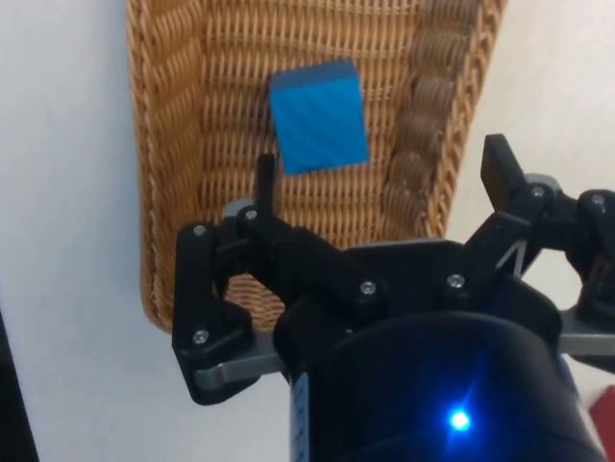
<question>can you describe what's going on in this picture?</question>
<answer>a black robot gripper with two open fingers is over a woven wicker basket on a pale surface. there's a blue block inside the basket, and a bright blue light is glowing on the gripper. a bit of something red shows at the lower right edge.</answer>
<question>Depth estimate for the wicker basket seen at column 159, row 144, please. Reply in plain English.</question>
<answer>Somewhere near 33.5cm.</answer>
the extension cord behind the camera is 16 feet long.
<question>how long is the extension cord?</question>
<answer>16 feet</answer>
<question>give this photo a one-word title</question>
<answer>gripper</answer>
<question>I'd like the distance from the camera to the blue cube seen at column 317, row 115. Reply in plain English.</question>
<answer>The depth is 32.2cm.</answer>
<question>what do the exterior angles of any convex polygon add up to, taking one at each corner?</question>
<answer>they always add up to 360 degrees.</answer>
<question>Which is at a greater distance from the camera, the surface at column 404, row 449 or the surface at column 372, row 70? Reply in plain English.</question>
<answer>The surface at column 372, row 70, by depth.</answer>
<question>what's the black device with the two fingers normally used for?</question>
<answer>gripping and picking things up</answer>
